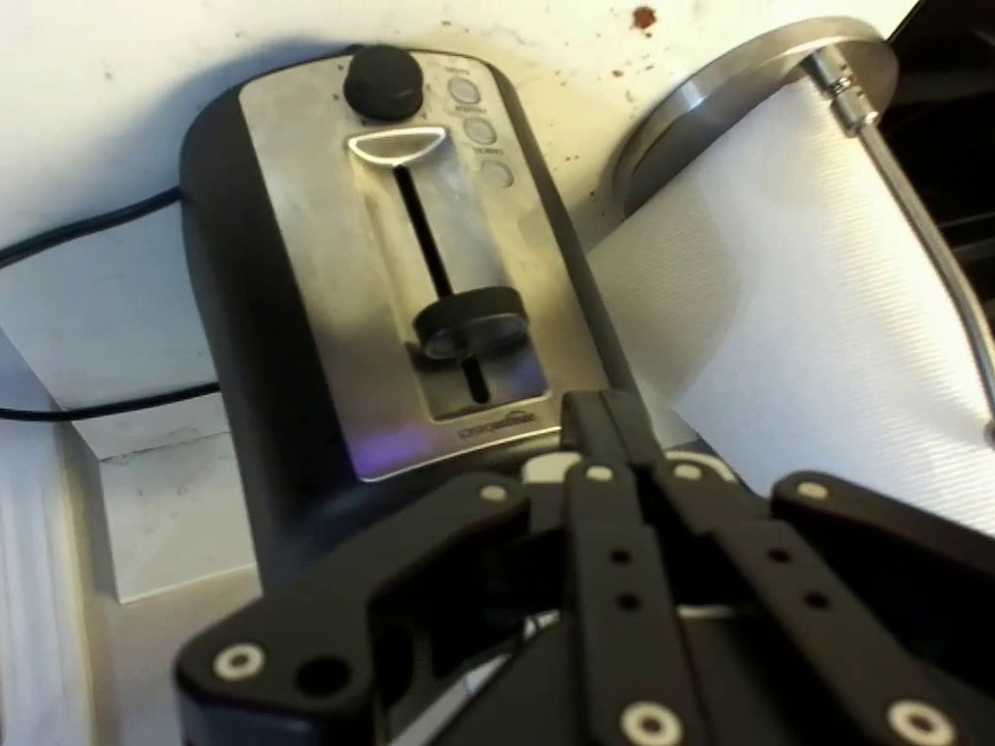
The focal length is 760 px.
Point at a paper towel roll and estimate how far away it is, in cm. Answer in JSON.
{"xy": [794, 310], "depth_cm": 38.0}
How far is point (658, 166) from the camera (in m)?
0.426
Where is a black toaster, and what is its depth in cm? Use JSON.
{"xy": [239, 279], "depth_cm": 26.8}
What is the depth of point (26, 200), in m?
0.321
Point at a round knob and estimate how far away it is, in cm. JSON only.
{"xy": [384, 82], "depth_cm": 26.9}
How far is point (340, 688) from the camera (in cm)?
8.7
